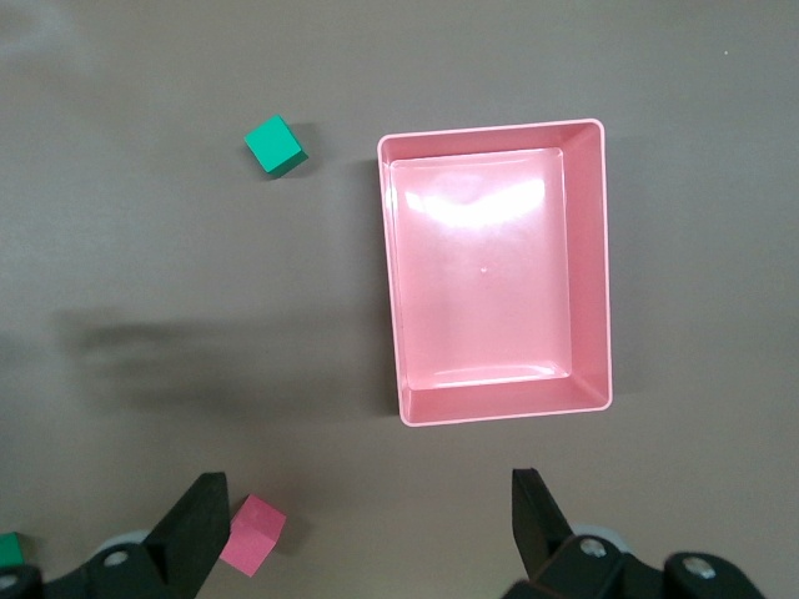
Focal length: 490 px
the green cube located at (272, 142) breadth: 4.9 cm
